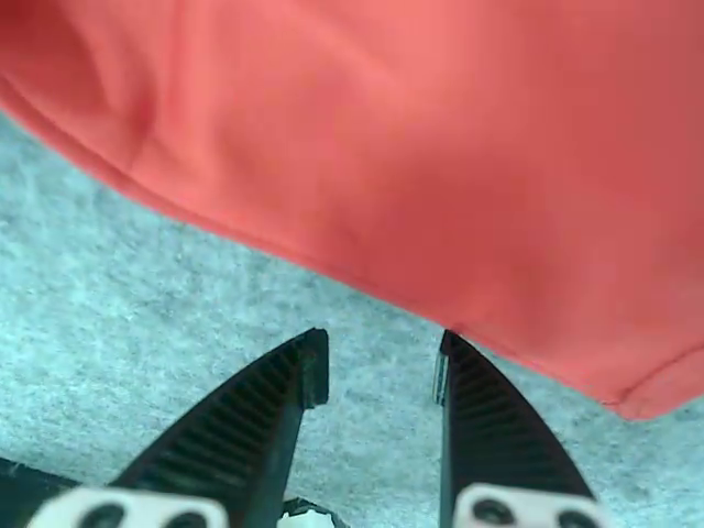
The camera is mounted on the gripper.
* **pixel (538, 171)/pixel (1, 409) farther from lens:** Pixel (1, 409).
* **Euclidean distance pixel (1, 409) to pixel (565, 44):** 231mm.
* **pixel (646, 333) distance from viewpoint:** 124mm.
* **depth separation pixel (565, 44) to pixel (166, 317):** 60mm.
* **distant one of pixel (405, 480), pixel (155, 78):** Pixel (405, 480).
